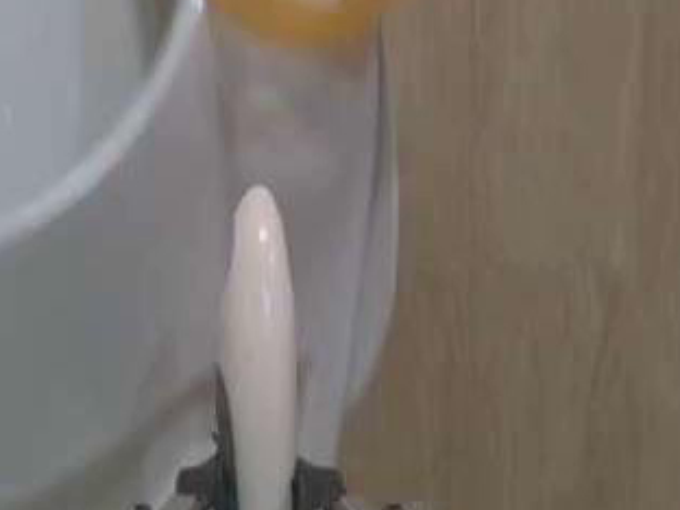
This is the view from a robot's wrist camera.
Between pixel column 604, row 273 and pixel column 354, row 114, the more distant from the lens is pixel column 604, row 273.
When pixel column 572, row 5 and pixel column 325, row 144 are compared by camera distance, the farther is pixel column 572, row 5.
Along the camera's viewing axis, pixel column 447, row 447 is 54.0 cm out.
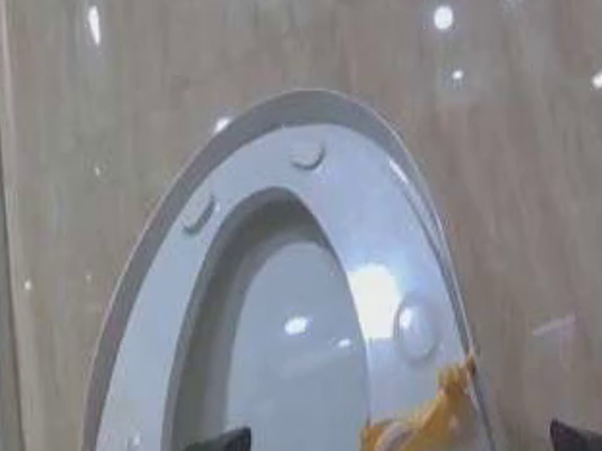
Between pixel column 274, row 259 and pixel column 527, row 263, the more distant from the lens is pixel column 527, row 263.
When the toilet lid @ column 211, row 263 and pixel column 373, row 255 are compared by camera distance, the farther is the toilet lid @ column 211, row 263.
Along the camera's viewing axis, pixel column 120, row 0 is 111.5 cm out.
